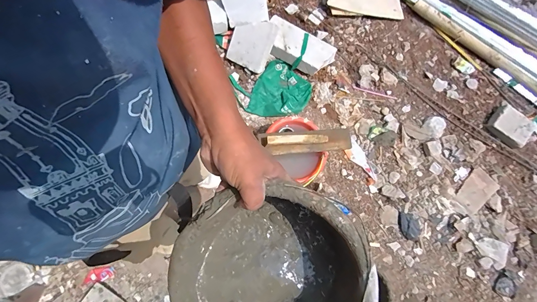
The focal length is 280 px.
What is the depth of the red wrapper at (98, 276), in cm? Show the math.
Opposite edges: (84, 278), (114, 272)
Actual span ≈ 13.6 cm
Apparent span = √((114 - 84)² + (278 - 272)²) = 31 px
Depth = focal length · actual span / apparent span = 280 · 13.6 / 31 = 122.8 cm
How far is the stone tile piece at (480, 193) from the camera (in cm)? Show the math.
Opposite edges: (489, 175), (461, 205)
Actual span ≈ 21.0 cm
Apparent span = √((489 - 461)² + (205 - 175)²) = 41 px
Depth = focal length · actual span / apparent span = 280 · 21.0 / 41 = 143.4 cm
